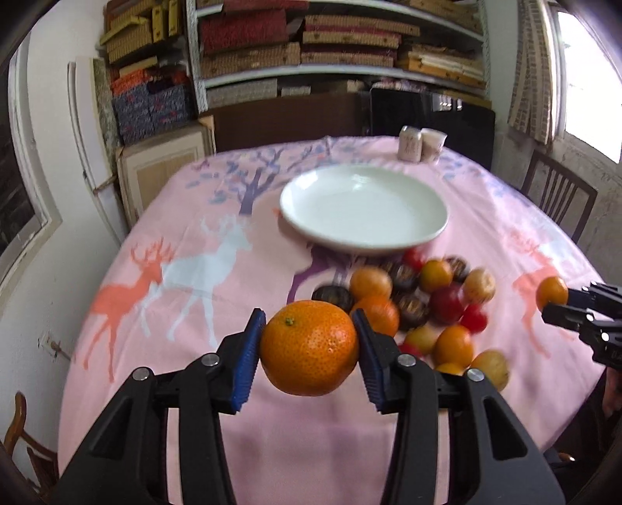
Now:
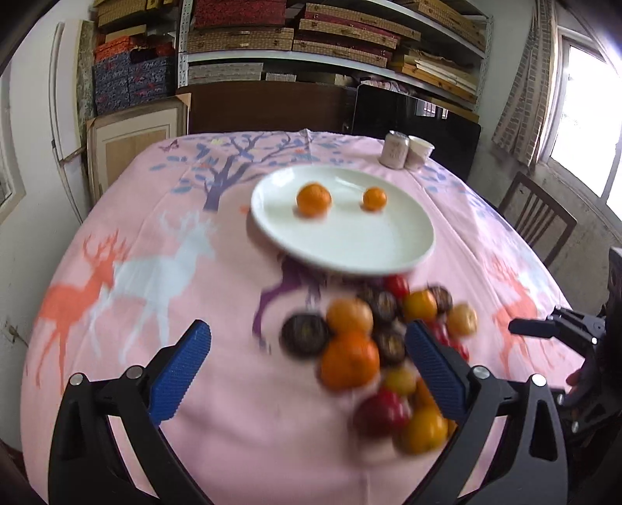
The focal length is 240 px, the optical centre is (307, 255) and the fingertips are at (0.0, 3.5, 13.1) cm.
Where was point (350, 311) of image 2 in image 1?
[371, 279]
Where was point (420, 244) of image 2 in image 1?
[435, 221]
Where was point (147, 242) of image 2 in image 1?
[190, 244]
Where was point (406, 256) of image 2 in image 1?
[423, 232]
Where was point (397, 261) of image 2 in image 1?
[414, 236]
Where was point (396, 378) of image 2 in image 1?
[417, 335]
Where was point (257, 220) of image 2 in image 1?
[287, 217]
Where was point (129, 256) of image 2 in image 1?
[175, 257]
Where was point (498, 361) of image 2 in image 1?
[520, 325]
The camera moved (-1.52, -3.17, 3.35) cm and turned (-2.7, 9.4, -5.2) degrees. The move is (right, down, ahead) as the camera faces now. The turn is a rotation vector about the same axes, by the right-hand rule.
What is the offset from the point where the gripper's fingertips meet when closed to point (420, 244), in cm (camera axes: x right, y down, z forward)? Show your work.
Same point in image 1: (435, 221)
Lens distortion: too large to triangulate
Estimated depth ~ 29.3 cm
Right of the camera ~ 15.0 cm
Down from the camera ~ -1.6 cm
From the fingertips = (right, down, depth) - fingertips = (15.0, -1.6, 29.3) - (0.0, 3.5, 13.1) = (15.0, -5.1, 16.2) cm
If I closed now, would that point be between the fingertips? no
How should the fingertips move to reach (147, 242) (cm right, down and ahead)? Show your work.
Same point in image 1: (190, 244)
Lens distortion: noticeable, but triangulation still works here
Corrected for the turn = (190, 244) rotated by (2.7, -9.4, 5.2) degrees = (138, 217)
Parallax in y = 217 - 242 = -25 px
Pixels from centre = 217 - 255 = -38 px
Depth = (focal length * move down - pixels from centre * move ahead) / parallax = (240 * (-3.17) - (-38) * 3.35) / (-25) = (-760.8 - (-127.3)) / (-25) = -633.5 / (-25) = 25.3 cm
Right of the camera ~ -20.2 cm
Down from the camera ~ -1.7 cm
From the fingertips = (right, down, depth) - fingertips = (-20.2, -1.7, 25.3) - (0.0, 3.5, 13.1) = (-20.2, -5.2, 12.2) cm
If I closed now, would that point be between the fingertips? no
